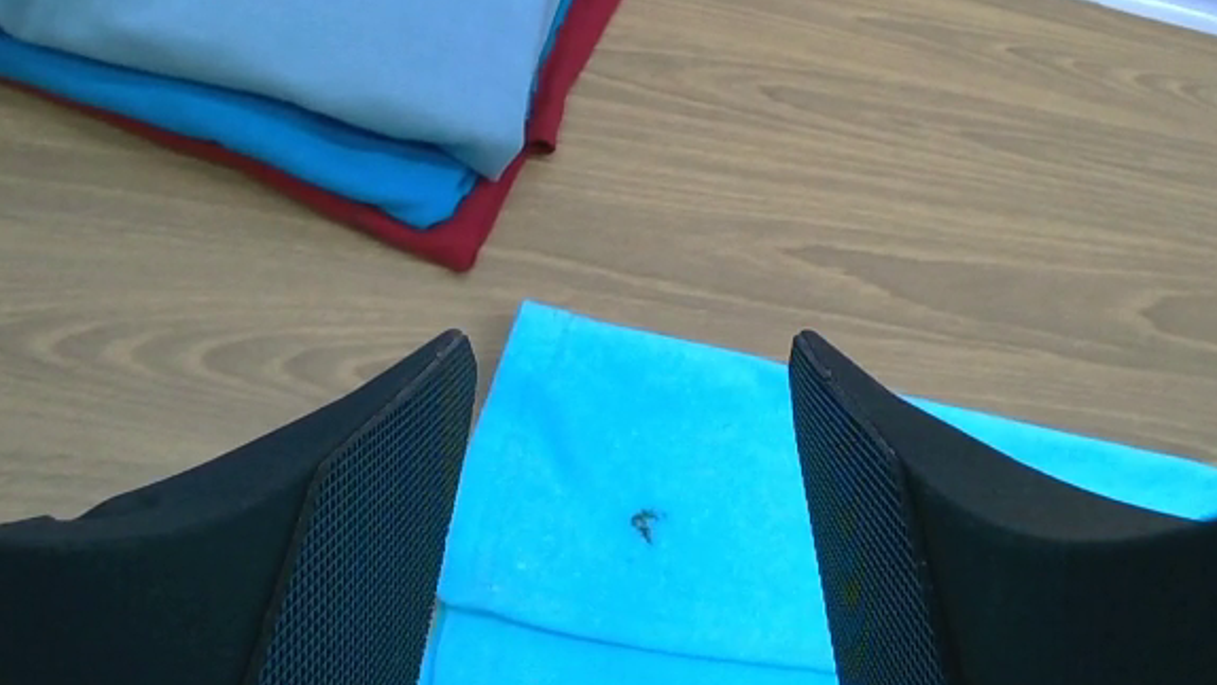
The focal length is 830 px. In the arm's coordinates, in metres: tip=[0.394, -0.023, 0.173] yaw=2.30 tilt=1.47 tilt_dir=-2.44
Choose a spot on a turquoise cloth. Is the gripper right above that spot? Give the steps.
Turquoise cloth: at (414, 183)
Going straight down, the gripper lands at: (522, 557)
Offset right in the image ≈ -0.054 m
Offset up in the image ≈ 0.124 m
Image right, in the arm's axes = (cos(yaw), sin(yaw)) = (cos(2.30), sin(2.30)) = (-0.666, 0.746)
Image up, in the arm's axes = (-sin(yaw), cos(yaw)) = (-0.746, -0.666)
Move = offset right × image right + offset up × image up = -0.054 × (-0.666, 0.746) + 0.124 × (-0.746, -0.666) = (-0.057, -0.123) m
New position = tip + move = (0.394, -0.023) + (-0.057, -0.123) = (0.337, -0.146) m
Length of the move = √((-0.057)² + (-0.123)²) = 0.136 m
Lined up (within 0.02 m)? 0.136 ≥ 0.02, so no
